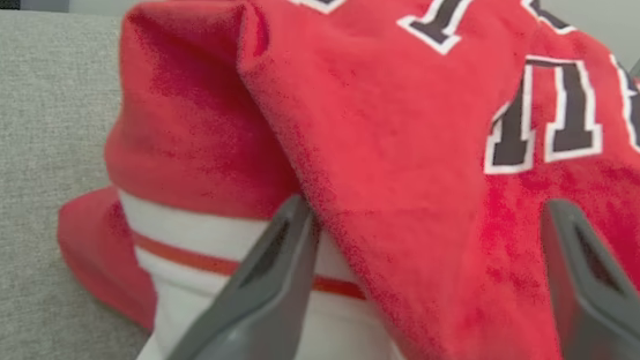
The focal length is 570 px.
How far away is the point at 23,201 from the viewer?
0.732 ft

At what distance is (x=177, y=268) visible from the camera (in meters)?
0.13

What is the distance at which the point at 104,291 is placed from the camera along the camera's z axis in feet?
0.62

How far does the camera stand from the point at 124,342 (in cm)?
18.6

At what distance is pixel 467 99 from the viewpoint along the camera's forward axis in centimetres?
12.5

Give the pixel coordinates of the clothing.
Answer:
[439, 156]

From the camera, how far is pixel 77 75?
0.29 meters

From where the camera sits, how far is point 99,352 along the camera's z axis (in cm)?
18.2

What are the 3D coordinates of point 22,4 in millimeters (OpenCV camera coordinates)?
(-281, -169, 600)

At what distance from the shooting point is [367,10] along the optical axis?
0.451ft

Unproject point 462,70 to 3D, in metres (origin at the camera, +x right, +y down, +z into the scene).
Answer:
(0.033, -0.026, 0.131)
